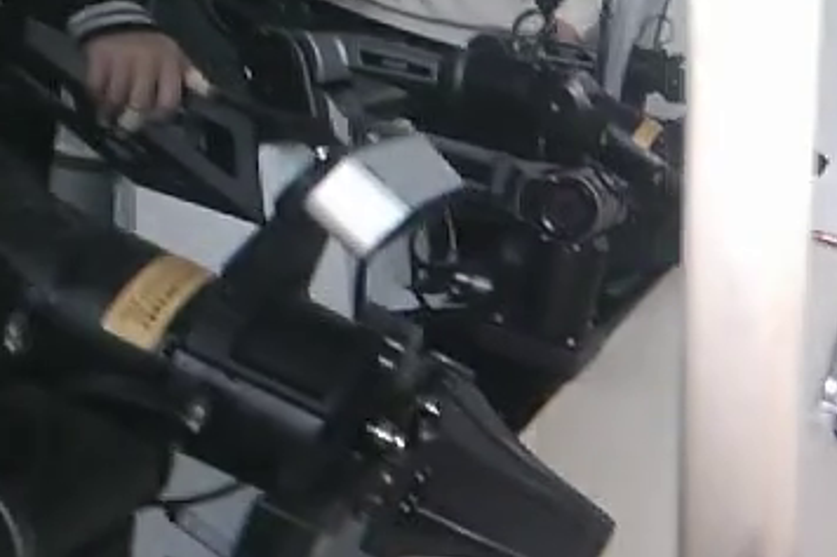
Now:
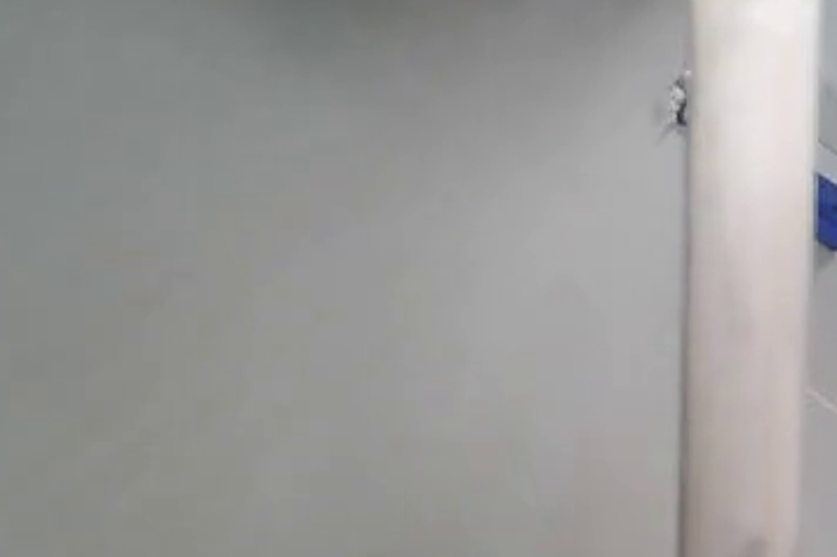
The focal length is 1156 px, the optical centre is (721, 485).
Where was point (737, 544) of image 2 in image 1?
moved
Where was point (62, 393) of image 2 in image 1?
out of view
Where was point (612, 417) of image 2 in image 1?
out of view
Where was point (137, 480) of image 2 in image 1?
out of view
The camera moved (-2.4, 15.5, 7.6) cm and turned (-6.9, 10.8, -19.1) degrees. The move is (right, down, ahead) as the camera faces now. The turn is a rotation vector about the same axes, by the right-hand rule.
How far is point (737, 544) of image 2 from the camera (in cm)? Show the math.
Same point in image 1: it moved, so can't triangulate
Estimated depth ≈ 8.8 cm
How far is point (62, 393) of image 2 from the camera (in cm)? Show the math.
Same point in image 1: out of view, so can't triangulate
Estimated depth ≈ 31.9 cm
